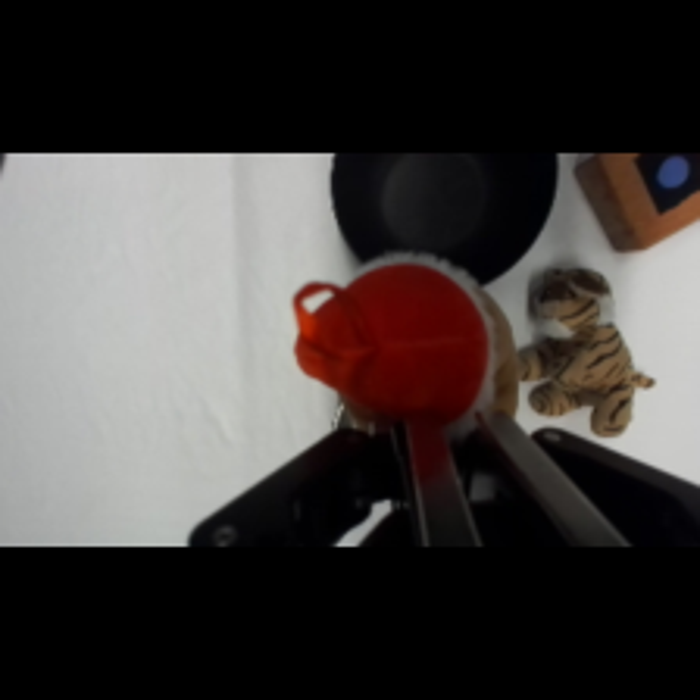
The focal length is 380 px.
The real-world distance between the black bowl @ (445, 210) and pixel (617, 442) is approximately twenty-nine centimetres.
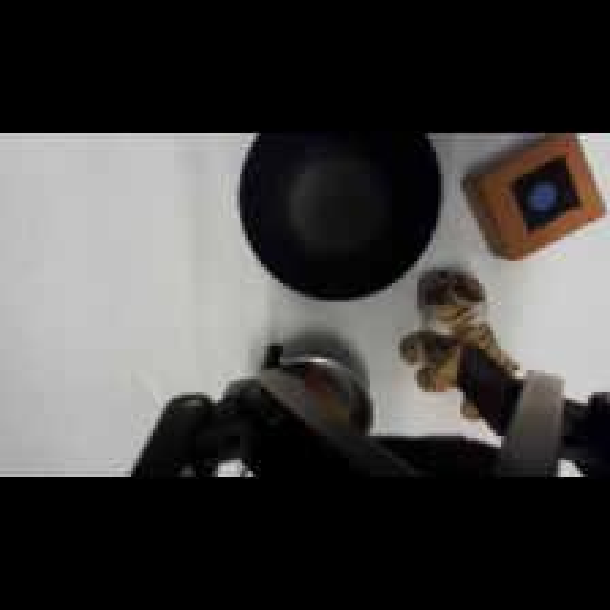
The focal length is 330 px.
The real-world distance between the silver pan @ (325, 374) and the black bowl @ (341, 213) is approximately eighteen centimetres.
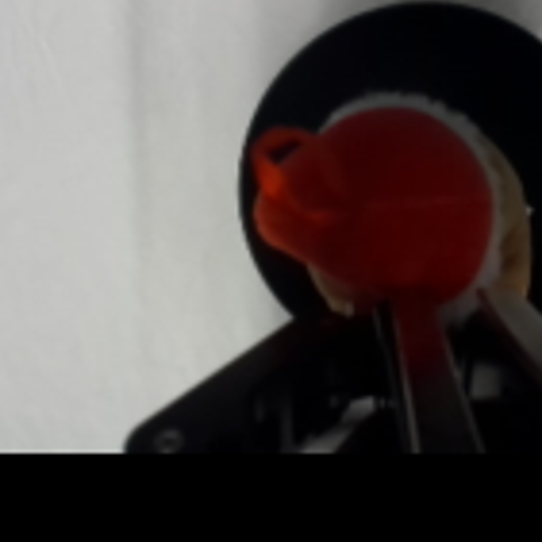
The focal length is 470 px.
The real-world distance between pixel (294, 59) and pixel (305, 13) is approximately seven centimetres.
